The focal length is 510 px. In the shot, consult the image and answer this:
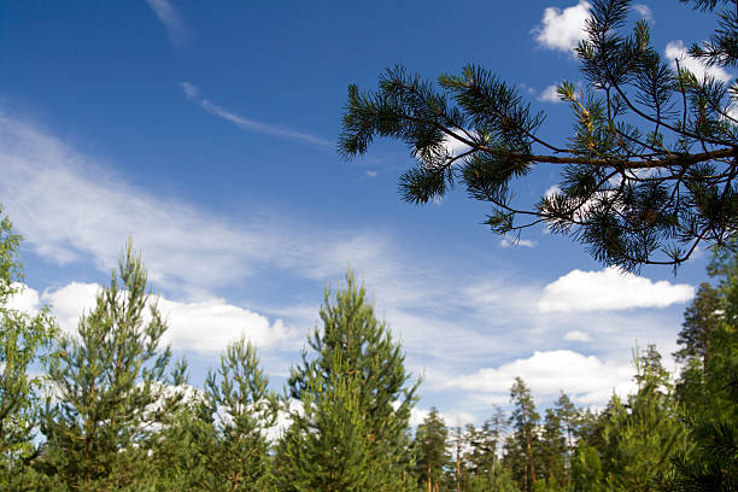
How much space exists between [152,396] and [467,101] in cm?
907

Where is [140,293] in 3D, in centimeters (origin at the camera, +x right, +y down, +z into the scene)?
(-471, 98, 1052)

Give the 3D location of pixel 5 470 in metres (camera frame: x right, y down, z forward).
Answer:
(-6.75, 4.18, 9.48)

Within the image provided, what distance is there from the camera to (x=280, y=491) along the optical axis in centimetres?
973

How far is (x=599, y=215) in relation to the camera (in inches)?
129

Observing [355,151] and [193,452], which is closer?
[355,151]

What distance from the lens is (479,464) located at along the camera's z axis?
167 feet

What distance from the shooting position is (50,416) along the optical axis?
9.13 meters

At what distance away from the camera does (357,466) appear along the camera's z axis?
8.80 meters

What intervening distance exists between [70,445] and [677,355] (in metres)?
37.0

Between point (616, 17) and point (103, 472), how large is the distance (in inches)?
410

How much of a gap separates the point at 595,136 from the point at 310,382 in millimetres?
8093

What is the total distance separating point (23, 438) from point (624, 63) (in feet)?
39.7

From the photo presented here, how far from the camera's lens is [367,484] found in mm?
9086

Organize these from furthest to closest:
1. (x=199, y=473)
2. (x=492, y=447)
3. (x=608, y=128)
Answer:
(x=492, y=447) → (x=199, y=473) → (x=608, y=128)

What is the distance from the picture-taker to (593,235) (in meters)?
3.33

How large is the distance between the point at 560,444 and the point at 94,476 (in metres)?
45.7

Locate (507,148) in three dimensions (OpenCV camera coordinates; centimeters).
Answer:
(78, -55, 289)

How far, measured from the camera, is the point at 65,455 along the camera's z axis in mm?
9117

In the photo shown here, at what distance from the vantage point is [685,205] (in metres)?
3.12

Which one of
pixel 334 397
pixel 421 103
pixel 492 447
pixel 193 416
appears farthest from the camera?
pixel 492 447

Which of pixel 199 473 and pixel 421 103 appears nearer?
pixel 421 103

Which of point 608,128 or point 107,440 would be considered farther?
point 107,440
